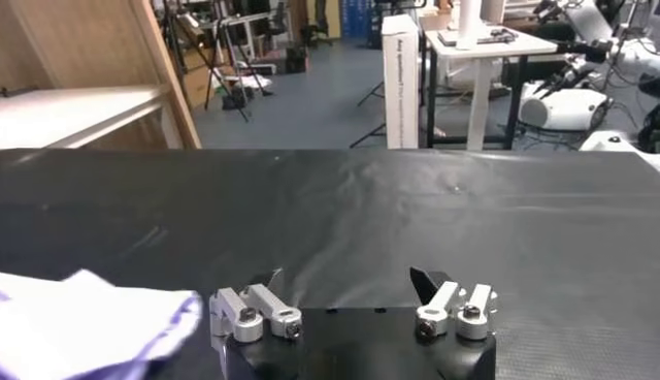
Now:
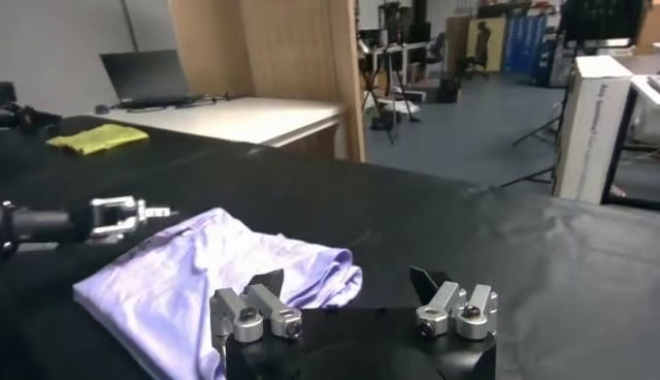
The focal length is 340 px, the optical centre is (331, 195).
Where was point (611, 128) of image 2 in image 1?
[412, 78]
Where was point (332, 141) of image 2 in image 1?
[161, 130]
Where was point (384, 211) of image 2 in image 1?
[179, 199]
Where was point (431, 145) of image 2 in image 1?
[286, 116]
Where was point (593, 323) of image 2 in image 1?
[362, 266]
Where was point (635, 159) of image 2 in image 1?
[450, 104]
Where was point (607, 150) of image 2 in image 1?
[413, 97]
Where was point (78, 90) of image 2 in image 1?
out of view
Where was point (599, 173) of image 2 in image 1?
[412, 120]
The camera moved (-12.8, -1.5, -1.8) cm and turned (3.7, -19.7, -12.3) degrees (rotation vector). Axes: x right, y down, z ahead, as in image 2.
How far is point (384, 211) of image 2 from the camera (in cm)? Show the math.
Same point in image 1: (179, 199)
Lens distortion: small
Corrected for the turn = (179, 199) rotated by (-3.7, 19.7, 12.3) degrees = (304, 202)
Disparity in x = 304 - 384 = -80 px
Pixels from centre = 304 - 331 = -27 px
Depth = (focal length * move right - pixels from centre * move ahead) / disparity = (340 * (-12.8) - (-27) * (-1.8)) / (-80) = (-4352 - 48.6) / (-80) = -4400.6 / (-80) = 55.0 cm
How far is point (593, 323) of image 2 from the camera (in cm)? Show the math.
Same point in image 1: (362, 266)
Lens distortion: small
Corrected for the turn = (362, 266) rotated by (-3.7, 19.7, 12.3) degrees = (469, 316)
Disparity in x = 469 - 593 = -124 px
Pixels from centre = 469 - 331 = 138 px
Depth = (focal length * move right - pixels from centre * move ahead) / disparity = (340 * (-12.8) - 138 * (-1.8)) / (-124) = (-4352 - (-248.4)) / (-124) = -4103.6 / (-124) = 33.1 cm
